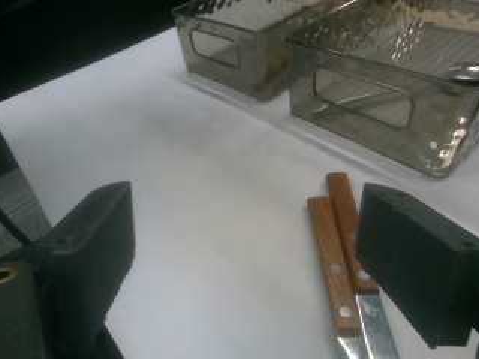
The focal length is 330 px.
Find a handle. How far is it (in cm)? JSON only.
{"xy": [319, 205], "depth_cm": 22.8}
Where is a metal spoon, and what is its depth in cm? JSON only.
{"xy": [467, 72], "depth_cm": 31.4}
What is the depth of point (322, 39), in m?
0.307
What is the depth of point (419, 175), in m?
0.246
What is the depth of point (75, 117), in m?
0.397
